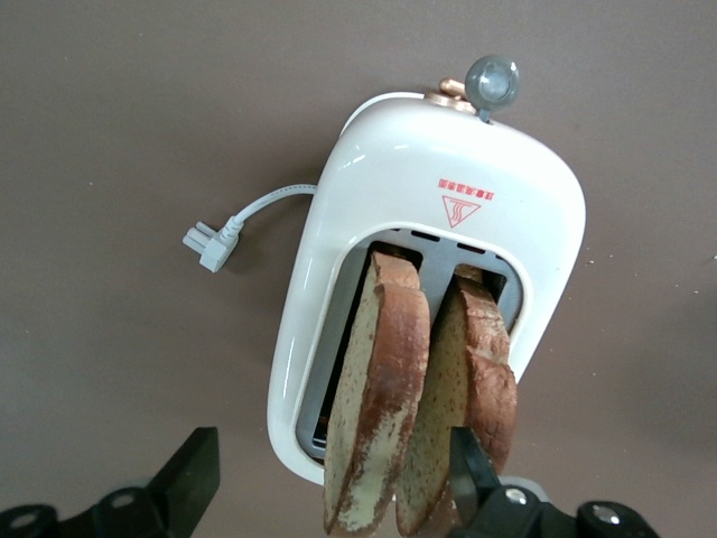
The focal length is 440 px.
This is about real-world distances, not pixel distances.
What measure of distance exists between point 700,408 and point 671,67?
1.059 ft

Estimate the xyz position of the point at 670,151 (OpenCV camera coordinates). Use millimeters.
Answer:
(235, -93, 328)

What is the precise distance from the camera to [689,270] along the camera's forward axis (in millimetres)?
366

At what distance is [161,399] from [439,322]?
34.4 cm

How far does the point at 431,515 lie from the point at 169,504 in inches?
3.90

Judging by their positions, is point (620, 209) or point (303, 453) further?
point (620, 209)

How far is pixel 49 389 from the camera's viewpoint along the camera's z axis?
439 millimetres

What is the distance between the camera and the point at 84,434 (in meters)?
0.462

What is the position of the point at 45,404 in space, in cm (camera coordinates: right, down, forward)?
(-32.9, 13.5, 44.7)

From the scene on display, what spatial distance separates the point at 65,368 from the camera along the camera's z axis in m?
0.428

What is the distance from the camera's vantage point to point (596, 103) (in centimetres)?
31.7

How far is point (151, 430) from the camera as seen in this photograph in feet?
1.498

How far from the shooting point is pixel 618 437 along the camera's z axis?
441 mm

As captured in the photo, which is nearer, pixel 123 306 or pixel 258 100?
pixel 258 100

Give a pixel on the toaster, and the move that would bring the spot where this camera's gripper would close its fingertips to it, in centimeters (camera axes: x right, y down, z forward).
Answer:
[447, 167], offset (4.5, -10.6, 1.4)

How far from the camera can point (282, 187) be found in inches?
13.66

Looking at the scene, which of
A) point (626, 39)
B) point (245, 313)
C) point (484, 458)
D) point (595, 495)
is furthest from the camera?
point (595, 495)

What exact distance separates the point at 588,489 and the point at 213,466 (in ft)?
1.546
